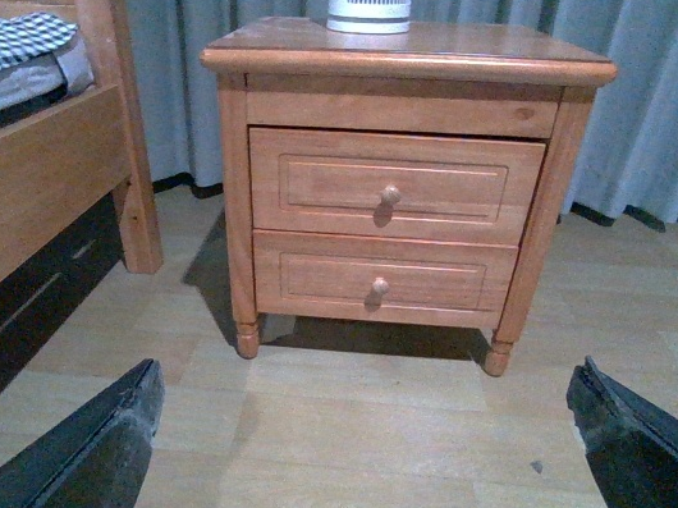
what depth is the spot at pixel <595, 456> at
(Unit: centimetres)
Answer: 9.3
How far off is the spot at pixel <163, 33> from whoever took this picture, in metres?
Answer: 1.106
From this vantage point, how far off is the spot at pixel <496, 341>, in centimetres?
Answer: 75.5
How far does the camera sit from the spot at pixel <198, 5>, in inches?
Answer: 41.0
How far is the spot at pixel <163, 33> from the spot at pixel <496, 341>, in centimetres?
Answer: 93.0
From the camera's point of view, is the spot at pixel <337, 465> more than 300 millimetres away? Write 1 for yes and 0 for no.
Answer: 1
